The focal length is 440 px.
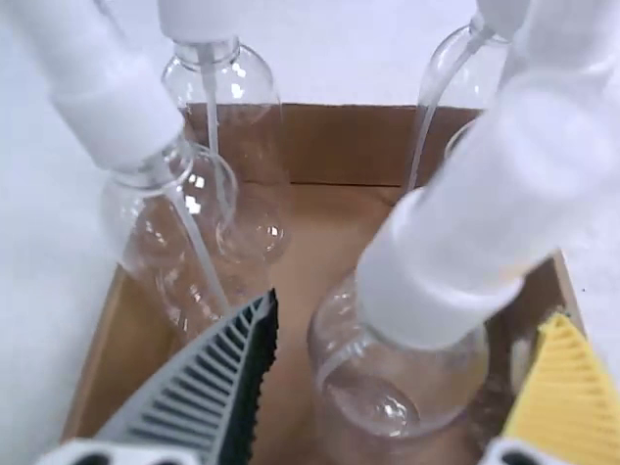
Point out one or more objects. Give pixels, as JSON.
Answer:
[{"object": "box", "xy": [330, 134]}]

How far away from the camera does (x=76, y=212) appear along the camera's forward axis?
220mm

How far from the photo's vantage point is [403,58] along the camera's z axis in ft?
0.96

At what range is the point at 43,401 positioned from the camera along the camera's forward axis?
0.568ft

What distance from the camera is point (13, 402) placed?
0.563 feet

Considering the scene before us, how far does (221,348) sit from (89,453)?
0.114 ft

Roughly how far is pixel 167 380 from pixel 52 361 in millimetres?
122

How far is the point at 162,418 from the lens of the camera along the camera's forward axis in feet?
0.27

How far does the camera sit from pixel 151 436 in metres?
0.08

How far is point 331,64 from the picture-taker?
0.955 feet

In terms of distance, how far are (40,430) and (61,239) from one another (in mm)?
86

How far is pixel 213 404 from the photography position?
3.45 inches

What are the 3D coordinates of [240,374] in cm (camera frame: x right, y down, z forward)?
(-1.5, 3.0, 9.4)

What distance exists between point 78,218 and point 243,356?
159 millimetres

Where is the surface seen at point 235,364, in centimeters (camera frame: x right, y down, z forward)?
(-1.6, 2.9, 9.6)
